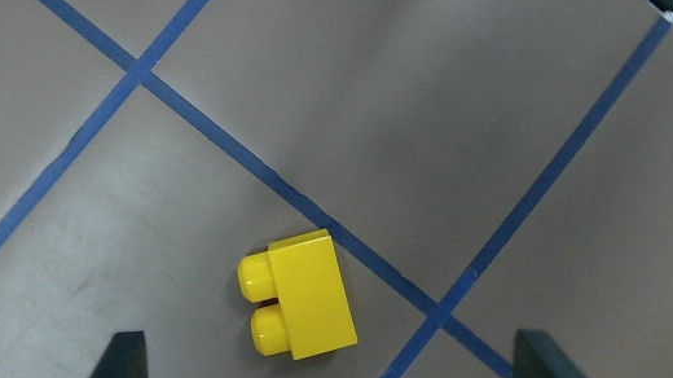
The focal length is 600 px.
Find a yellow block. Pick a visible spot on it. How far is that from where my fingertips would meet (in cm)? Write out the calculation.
Where the fingertips would meet: at (334, 339), depth ≈ 16.0 cm
Yellow block: at (308, 321), depth ≈ 33.7 cm
Forward = object depth - fingertip depth = 33.7 - 16.0 = 17.7 cm
Right of the fingertips ≈ -0.1 cm
Down from the fingertips ≈ 5.3 cm
Total distance = √(forward² + right² + down²) = √(17.7² + (-0.1)² + 5.3²) = 18.5 cm
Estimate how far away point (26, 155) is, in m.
0.365
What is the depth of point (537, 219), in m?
0.379
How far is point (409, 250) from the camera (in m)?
0.374
